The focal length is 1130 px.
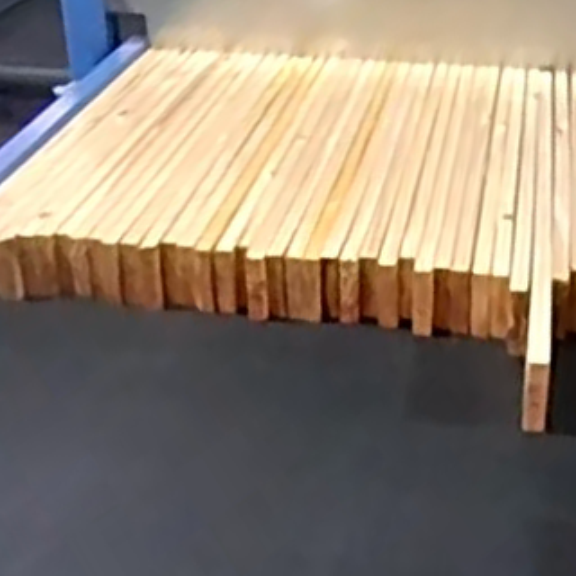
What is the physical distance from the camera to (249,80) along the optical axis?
4.275ft

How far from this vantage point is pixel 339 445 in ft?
2.62

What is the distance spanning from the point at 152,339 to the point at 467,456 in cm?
27.2

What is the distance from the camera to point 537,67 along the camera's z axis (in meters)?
1.30

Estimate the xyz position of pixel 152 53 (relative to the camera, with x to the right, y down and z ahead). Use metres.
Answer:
(-0.166, -0.288, 1.389)

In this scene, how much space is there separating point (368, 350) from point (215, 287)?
0.464 ft

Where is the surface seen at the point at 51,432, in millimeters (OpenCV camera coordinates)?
(-166, 102, 822)

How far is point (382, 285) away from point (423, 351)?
0.209 feet

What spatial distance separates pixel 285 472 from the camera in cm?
77.0

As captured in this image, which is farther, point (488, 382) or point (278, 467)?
point (488, 382)

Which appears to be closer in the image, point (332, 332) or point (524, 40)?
point (332, 332)

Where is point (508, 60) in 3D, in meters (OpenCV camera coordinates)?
(0.261, -0.269, 1.318)

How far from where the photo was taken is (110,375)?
0.87 m

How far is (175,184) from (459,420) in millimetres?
380

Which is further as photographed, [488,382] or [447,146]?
[447,146]

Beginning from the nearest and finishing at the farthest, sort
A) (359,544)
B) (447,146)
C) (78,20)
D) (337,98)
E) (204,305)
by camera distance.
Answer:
(359,544) < (204,305) < (447,146) < (337,98) < (78,20)

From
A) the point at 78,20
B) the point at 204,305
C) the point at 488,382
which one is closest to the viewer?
the point at 488,382

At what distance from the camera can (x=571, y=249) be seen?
0.92 meters

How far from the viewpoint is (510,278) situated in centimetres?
88.5

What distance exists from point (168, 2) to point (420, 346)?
2.127 feet

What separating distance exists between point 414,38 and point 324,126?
0.801ft

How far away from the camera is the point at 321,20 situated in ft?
4.41

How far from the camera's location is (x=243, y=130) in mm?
1174
